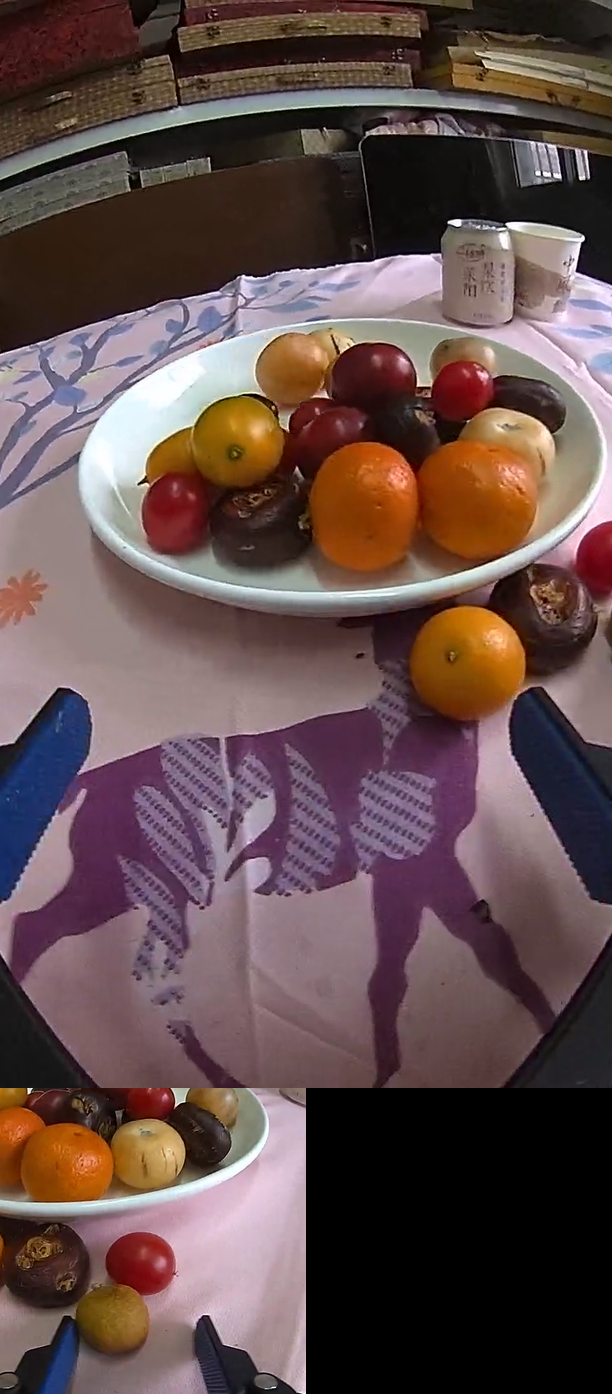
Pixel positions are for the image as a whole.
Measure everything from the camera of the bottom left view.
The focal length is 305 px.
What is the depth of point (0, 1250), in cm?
13.3
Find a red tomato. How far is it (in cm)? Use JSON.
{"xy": [141, 1261], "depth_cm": 12.2}
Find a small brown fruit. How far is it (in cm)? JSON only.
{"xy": [112, 1318], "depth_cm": 11.2}
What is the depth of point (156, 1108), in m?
0.162
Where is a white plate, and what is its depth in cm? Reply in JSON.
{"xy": [250, 1141], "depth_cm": 16.7}
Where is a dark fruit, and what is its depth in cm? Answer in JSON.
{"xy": [46, 1263], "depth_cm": 12.7}
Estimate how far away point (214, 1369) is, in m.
0.092
